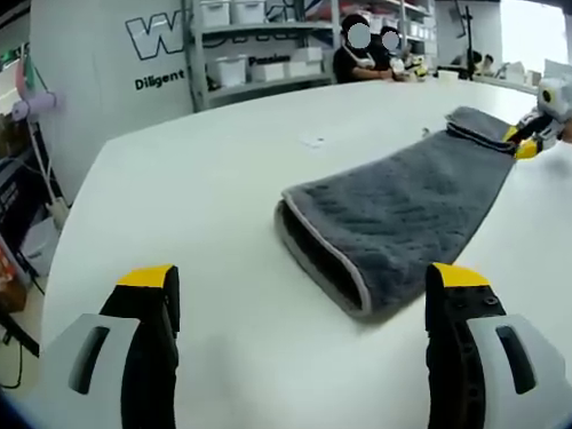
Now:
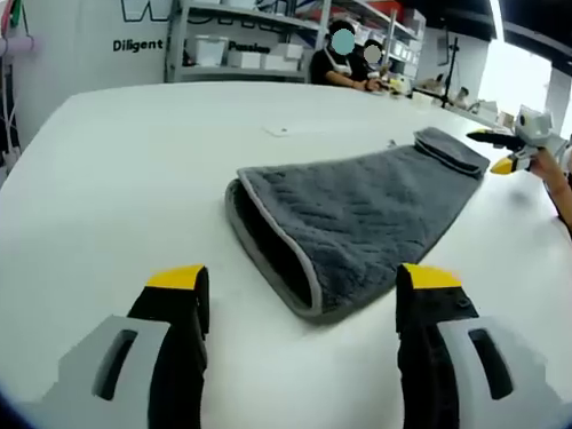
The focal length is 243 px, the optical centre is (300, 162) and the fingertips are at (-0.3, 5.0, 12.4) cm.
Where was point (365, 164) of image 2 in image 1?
[402, 160]
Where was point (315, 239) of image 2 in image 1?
[359, 247]
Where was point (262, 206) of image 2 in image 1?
[308, 223]
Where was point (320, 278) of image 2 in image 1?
[367, 282]
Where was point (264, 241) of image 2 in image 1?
[315, 255]
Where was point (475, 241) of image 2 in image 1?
[517, 220]
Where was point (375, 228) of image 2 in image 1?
[417, 224]
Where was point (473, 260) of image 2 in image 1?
[514, 241]
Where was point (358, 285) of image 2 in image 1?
[403, 283]
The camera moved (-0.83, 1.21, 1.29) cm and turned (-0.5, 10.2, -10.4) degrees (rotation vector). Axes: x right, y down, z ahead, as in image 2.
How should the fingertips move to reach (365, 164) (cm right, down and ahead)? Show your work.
Match in image 1: (402, 160)
Lens distortion: too large to triangulate
Estimated depth ≈ 31.5 cm
Right of the camera ≈ 8.6 cm
Down from the camera ≈ 0.2 cm
Offset = (right, down, depth) - fingertips = (8.6, 0.2, 31.5) - (-0.3, 5.0, 12.4) = (8.9, -4.8, 19.1) cm
Between the fingers? no
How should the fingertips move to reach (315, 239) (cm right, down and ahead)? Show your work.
Match in image 1: (359, 247)
Lens distortion: too large to triangulate
Estimated depth ≈ 15.7 cm
Right of the camera = (x - centre x) · depth / focal length = (315 - 300) · 15.7 / 243 = 1.0 cm
Down from the camera = (y - centre y) · depth / focal length = (239 - 162) · 15.7 / 243 = 5.0 cm
Offset = (right, down, depth) - fingertips = (1.0, 5.0, 15.7) - (-0.3, 5.0, 12.4) = (1.3, 0.0, 3.3) cm
Between the fingers? no
